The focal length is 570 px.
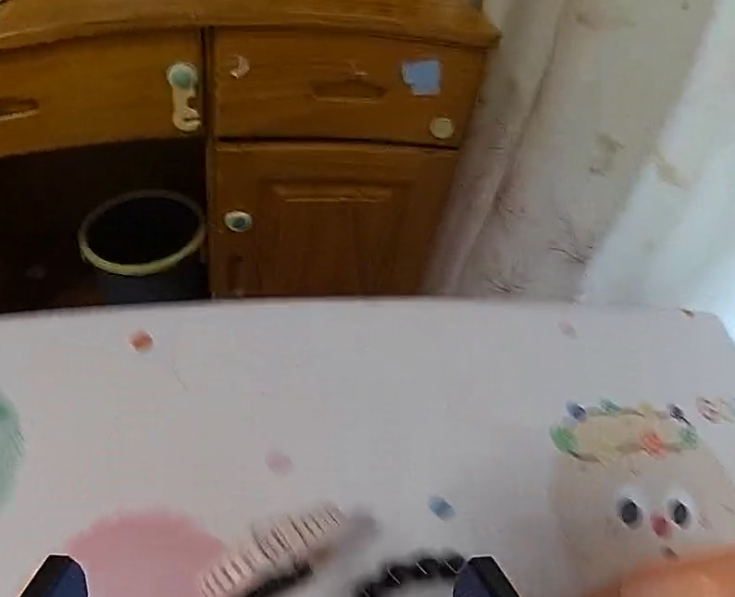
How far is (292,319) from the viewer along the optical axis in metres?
0.358

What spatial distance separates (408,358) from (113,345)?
0.597ft

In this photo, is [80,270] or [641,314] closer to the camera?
[641,314]

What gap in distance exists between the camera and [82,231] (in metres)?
0.981

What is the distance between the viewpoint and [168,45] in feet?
1.878

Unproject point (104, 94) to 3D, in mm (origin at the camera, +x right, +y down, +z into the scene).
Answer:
(-292, -254, 592)

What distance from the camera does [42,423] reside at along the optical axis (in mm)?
275

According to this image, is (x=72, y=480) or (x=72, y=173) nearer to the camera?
(x=72, y=480)

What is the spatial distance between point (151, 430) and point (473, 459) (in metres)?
0.182

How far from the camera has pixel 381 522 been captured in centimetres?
27.8

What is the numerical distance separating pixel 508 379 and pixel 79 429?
26.4 cm

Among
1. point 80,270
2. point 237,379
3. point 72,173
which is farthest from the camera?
point 80,270

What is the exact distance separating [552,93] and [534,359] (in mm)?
360

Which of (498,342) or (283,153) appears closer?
(498,342)

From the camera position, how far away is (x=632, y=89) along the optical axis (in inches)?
18.46

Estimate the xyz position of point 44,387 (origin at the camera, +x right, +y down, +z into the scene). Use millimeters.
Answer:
(-187, 46, 291)

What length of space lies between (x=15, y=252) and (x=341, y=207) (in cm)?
76.6

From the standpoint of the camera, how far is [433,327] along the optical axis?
377 millimetres

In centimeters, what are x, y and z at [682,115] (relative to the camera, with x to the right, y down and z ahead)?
(25.8, -15.9, 39.6)

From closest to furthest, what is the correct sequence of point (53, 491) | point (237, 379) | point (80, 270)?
point (53, 491)
point (237, 379)
point (80, 270)

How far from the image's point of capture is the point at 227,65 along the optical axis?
1.999 ft

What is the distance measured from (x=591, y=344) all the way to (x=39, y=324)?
1.253ft

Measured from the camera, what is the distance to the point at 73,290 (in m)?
1.150
